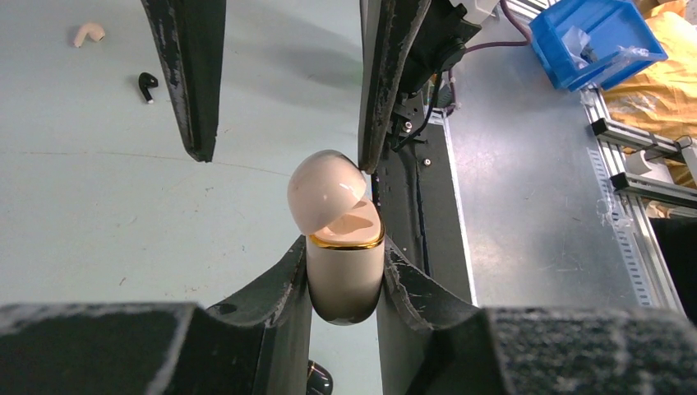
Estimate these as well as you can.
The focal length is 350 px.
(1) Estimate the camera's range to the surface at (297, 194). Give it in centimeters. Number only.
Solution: 9.2
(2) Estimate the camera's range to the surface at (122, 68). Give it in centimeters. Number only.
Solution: 36.1
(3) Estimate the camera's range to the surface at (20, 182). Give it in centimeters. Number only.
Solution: 29.1
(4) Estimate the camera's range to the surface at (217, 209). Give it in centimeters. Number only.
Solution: 34.8
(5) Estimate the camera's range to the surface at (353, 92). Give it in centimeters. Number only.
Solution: 48.0
